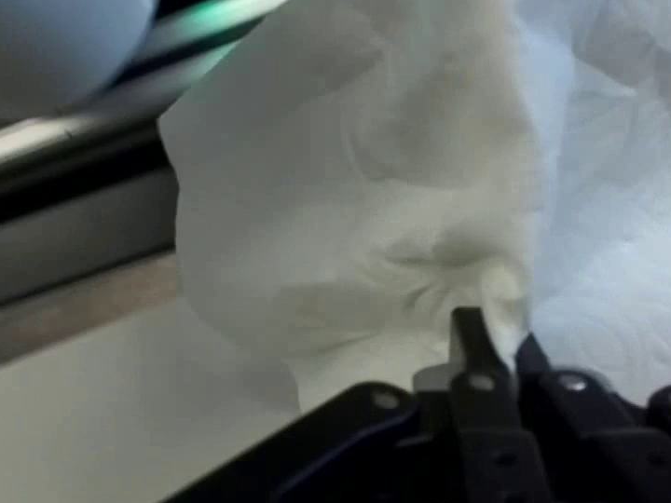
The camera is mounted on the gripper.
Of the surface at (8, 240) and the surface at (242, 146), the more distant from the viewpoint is the surface at (8, 240).
